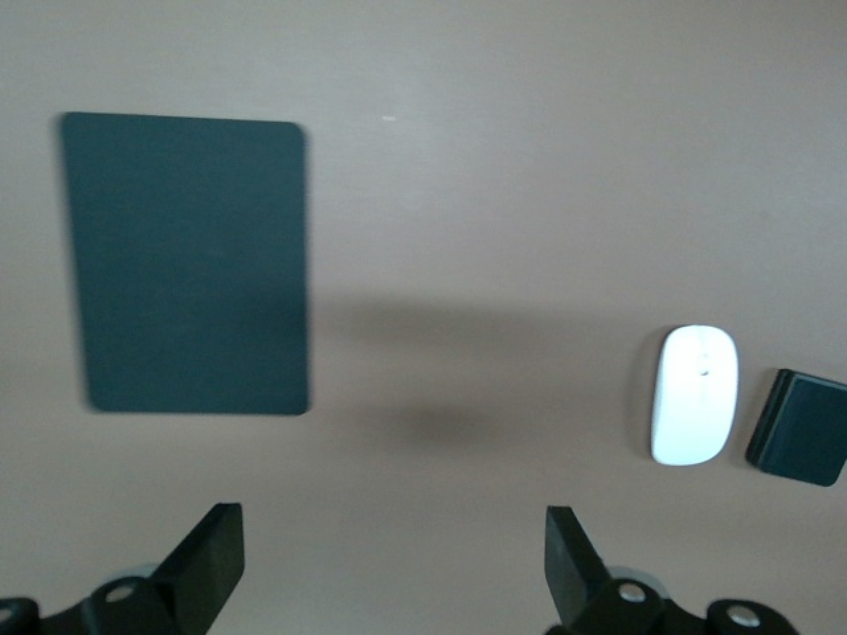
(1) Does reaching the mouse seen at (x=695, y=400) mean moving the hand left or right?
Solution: right
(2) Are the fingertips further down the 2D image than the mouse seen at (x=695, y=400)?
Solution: yes
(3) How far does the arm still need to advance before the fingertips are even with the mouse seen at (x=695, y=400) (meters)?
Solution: about 0.22m
